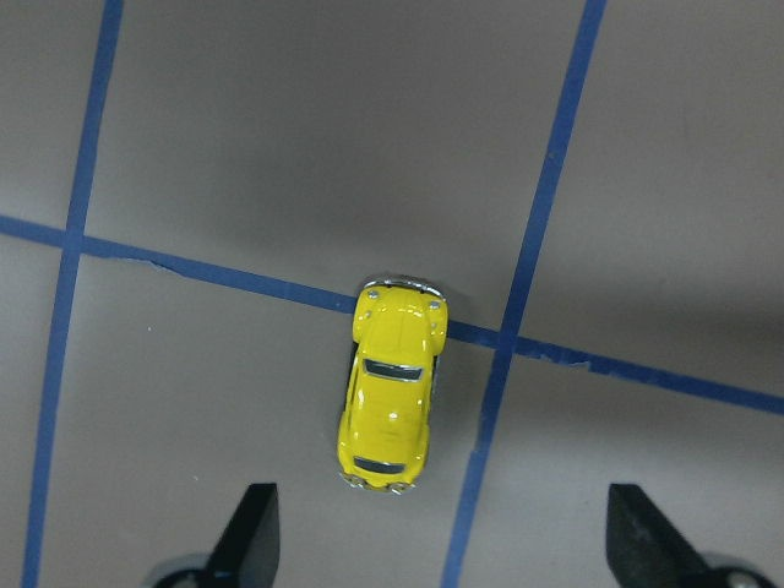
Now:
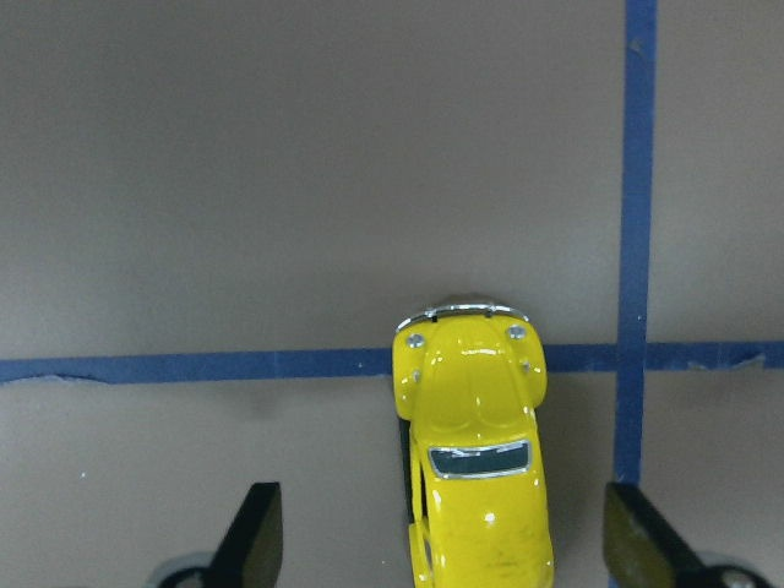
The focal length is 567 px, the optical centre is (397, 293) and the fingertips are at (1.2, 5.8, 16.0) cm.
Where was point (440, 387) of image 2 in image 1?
[380, 326]
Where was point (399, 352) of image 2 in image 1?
[362, 300]
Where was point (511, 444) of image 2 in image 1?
[413, 366]
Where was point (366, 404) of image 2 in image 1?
[335, 329]
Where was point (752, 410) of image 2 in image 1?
[577, 396]
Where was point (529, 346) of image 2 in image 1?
[440, 315]
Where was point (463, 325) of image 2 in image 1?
[404, 293]
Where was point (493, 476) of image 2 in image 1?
[396, 380]
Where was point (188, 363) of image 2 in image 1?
[233, 275]
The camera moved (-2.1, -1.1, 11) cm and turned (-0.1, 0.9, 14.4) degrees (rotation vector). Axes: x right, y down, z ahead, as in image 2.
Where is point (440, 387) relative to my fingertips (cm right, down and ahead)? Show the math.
In image 1: (380, 326)
Lens distortion: small
With the camera's turn undone = (380, 326) rotated by (0.1, -0.9, -14.4) degrees = (380, 329)
Disparity in x = 380 - 440 = -60 px
Pixels from centre = 380 - 397 = -17 px
Depth = (focal length * move right - pixels from centre * move ahead) / disparity = (567 * (-2.1) - (-17) * 11) / (-60) = (-1190.7 - (-187)) / (-60) = -1003.7 / (-60) = 16.7 cm
Right of the camera = (x - centre x) * depth / focal length = (440 - 397) * 16.7 / 567 = 1.3 cm
Down from the camera = (y - centre y) * depth / focal length = (387 - 293) * 16.7 / 567 = 2.8 cm
From the fingertips = (right, down, depth) - fingertips = (1.3, 2.8, 16.7) - (1.2, 5.8, 16.0) = (0.1, -3.0, 0.7) cm
Between the fingers? no
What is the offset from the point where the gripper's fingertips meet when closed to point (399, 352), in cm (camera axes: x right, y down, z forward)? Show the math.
In image 1: (362, 300)
Lens distortion: small
With the camera's turn undone = (362, 300) rotated by (0.1, -0.9, -14.4) degrees = (356, 309)
Disparity in x = 356 - 399 = -43 px
Pixels from centre = 356 - 397 = -41 px
Depth = (focal length * move right - pixels from centre * move ahead) / disparity = (567 * (-2.1) - (-41) * 11) / (-43) = (-1190.7 - (-451)) / (-43) = -739.7 / (-43) = 17.2 cm
Right of the camera = (x - centre x) * depth / focal length = (399 - 397) * 17.2 / 567 = 0.1 cm
Down from the camera = (y - centre y) * depth / focal length = (352 - 293) * 17.2 / 567 = 1.8 cm
From the fingertips = (right, down, depth) - fingertips = (0.1, 1.8, 17.2) - (1.2, 5.8, 16.0) = (-1.1, -4.0, 1.2) cm
Between the fingers? no
